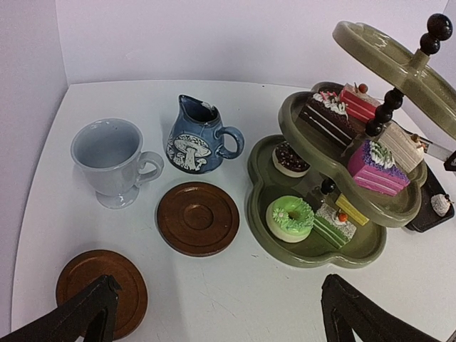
Is the gripper currently to the right of the blue-and-white pot at (197,146), so that it must move left?
Options: No | Yes
Answer: Yes
How far does the arm still need to advance before the fingertips are even with the blue-and-white pot at (197,146)?
Options: 89.6 centimeters | 48.1 centimeters | 25.9 centimeters | 13.9 centimeters
Answer: 25.9 centimeters
